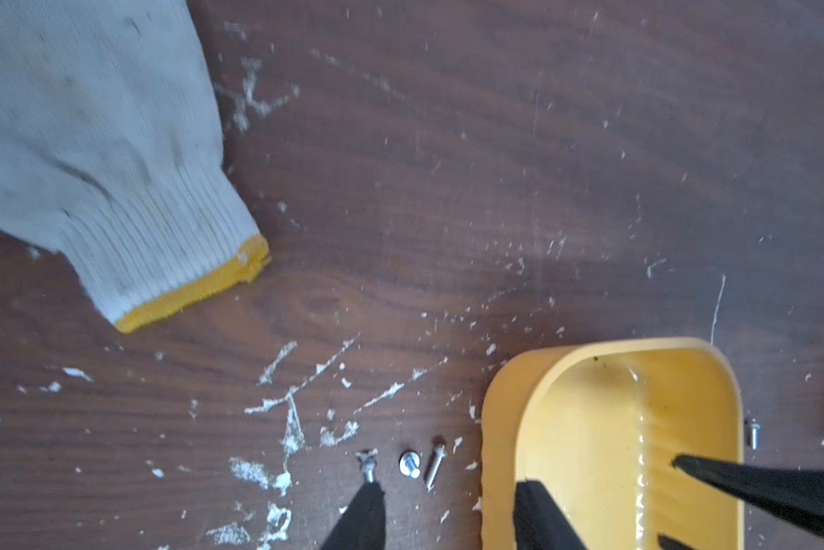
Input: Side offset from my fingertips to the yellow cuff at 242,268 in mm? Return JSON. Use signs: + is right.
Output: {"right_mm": -99}
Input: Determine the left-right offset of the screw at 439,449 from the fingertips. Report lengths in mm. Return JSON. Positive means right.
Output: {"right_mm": -3}
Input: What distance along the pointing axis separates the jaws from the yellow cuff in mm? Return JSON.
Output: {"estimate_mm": 99}
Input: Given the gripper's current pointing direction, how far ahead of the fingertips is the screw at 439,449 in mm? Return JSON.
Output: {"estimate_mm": 91}
